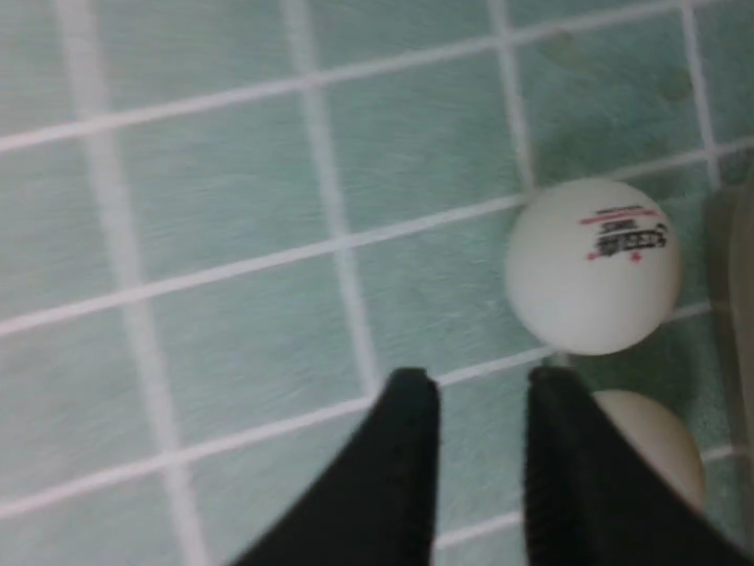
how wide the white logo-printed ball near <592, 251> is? Best guess: 4.0 cm.
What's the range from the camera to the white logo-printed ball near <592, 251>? 20.7 cm or so.
